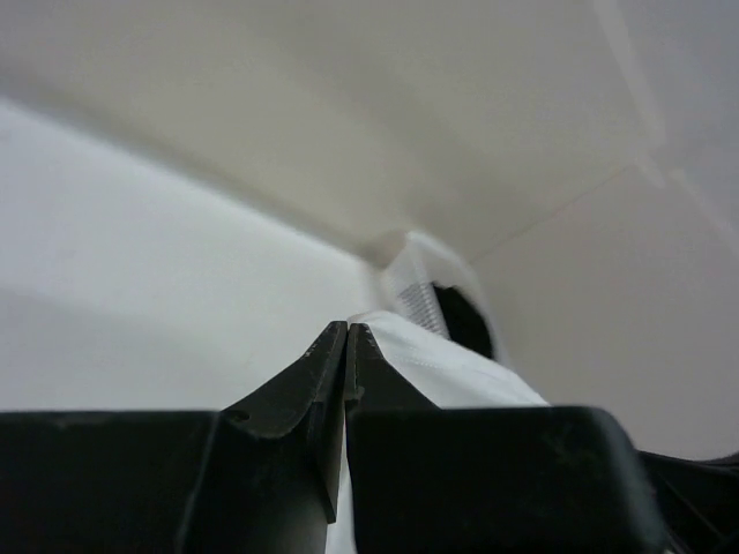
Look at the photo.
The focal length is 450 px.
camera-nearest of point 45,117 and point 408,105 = point 45,117
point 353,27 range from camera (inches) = 20.5
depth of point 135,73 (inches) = 20.4
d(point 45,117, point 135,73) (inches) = 4.4
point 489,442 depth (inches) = 1.2
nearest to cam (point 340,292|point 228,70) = point 228,70
